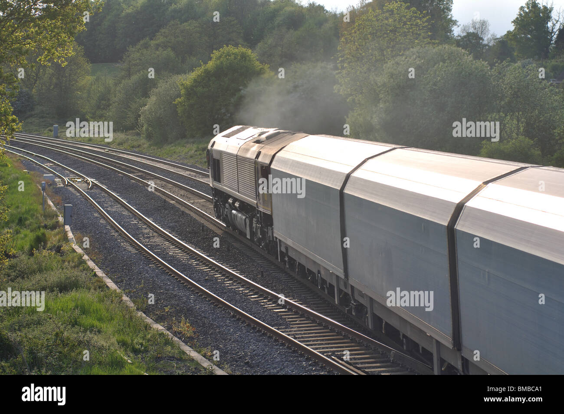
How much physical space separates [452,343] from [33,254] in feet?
46.7

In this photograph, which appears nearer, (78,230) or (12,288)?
(12,288)

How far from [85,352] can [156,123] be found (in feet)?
134

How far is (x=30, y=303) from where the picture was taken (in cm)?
1103

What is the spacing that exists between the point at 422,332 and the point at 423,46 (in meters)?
31.5

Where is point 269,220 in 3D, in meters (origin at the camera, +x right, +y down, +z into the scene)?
(-0.37, 0.38, 14.59)

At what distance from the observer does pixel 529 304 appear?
528 centimetres

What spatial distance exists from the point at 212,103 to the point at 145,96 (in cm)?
1915

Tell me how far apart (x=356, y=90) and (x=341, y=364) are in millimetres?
29126

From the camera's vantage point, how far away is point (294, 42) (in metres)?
60.8

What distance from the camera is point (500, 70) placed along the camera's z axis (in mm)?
25234

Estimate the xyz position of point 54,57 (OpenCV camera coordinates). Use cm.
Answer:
(-685, -450, 1488)

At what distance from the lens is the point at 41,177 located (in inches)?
1151

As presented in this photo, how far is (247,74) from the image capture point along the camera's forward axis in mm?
43812

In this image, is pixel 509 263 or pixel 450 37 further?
pixel 450 37

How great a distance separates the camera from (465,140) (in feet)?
82.0

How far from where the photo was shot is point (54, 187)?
89.4 ft

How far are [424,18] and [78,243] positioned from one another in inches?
1243

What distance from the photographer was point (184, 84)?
4509cm

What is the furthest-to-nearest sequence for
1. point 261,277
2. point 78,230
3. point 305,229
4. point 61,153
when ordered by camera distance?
point 61,153 → point 78,230 → point 261,277 → point 305,229

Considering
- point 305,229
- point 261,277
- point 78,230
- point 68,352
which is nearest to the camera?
point 68,352

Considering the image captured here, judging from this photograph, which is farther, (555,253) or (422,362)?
(422,362)

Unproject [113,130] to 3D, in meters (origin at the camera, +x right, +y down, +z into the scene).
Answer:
(-19.83, -8.91, 57.88)
